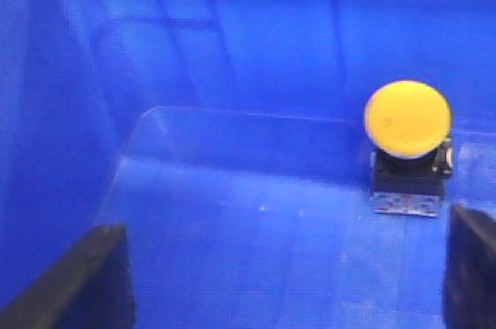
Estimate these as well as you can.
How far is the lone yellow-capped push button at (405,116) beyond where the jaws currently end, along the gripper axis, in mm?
About 179 mm, forward only.
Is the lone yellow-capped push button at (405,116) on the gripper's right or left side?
Should be right.
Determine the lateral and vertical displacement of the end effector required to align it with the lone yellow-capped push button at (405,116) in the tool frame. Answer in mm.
It's 56 mm to the right and 51 mm down.
